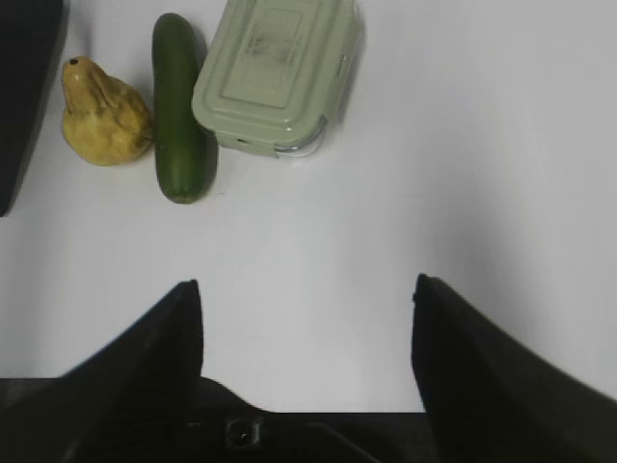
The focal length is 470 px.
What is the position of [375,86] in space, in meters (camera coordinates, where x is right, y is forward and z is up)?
(0.053, 0.386, 0.104)

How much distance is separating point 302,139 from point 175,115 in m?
0.109

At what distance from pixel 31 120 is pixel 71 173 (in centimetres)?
6.9

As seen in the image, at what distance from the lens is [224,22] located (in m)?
0.361

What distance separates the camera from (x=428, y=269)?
1.107 ft

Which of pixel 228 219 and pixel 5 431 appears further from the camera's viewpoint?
pixel 228 219

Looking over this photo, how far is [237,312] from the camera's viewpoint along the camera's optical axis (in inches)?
13.91

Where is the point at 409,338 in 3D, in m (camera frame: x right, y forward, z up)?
(0.068, 0.327, -0.086)

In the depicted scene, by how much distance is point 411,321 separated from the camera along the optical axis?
330 mm

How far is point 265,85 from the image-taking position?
0.337 meters

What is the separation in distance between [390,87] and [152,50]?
0.201 metres

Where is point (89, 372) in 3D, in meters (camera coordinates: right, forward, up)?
(-0.036, 0.078, -0.026)

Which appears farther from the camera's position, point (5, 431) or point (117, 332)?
point (117, 332)

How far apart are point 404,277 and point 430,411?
234 millimetres

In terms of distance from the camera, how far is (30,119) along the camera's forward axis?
1.406ft

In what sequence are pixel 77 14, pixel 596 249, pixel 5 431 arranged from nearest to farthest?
pixel 5 431
pixel 596 249
pixel 77 14

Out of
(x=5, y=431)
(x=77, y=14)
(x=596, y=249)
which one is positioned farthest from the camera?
(x=77, y=14)

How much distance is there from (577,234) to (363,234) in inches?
5.73

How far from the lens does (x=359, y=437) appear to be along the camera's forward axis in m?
0.317

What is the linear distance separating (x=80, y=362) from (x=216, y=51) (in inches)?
10.12

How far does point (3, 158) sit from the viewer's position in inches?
16.32

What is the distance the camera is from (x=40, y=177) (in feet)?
1.366
